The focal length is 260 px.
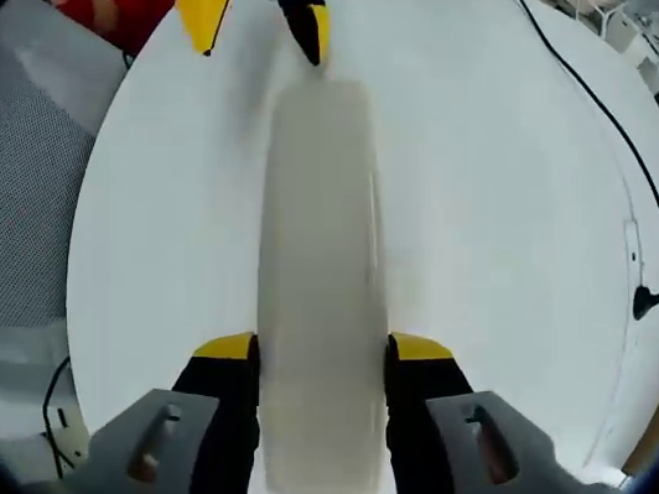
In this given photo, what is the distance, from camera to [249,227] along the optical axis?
15.8cm

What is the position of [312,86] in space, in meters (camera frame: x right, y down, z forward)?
(-0.012, -0.122, 0.173)

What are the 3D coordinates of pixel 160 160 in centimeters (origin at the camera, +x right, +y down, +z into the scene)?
(-13.7, -6.7, 17.2)

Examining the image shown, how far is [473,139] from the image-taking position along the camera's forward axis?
15.8cm

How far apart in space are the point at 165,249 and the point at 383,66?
0.221 metres

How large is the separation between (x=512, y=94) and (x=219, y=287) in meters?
0.284

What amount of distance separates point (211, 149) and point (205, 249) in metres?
0.075

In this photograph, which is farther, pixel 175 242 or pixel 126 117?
pixel 126 117

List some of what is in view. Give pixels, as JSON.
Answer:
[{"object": "white cutlery case lid", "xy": [323, 290]}, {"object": "grey mesh chair", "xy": [6, 166]}]

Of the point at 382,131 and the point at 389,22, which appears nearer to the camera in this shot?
the point at 382,131

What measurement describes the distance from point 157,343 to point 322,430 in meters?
0.128

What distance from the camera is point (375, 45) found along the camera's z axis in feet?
0.583

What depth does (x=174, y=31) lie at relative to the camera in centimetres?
21.0

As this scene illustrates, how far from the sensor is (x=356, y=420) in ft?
0.345

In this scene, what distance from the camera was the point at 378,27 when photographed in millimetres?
182

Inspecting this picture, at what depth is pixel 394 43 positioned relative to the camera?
6.97 inches

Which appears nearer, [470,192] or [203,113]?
[470,192]

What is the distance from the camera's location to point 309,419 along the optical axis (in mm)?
106
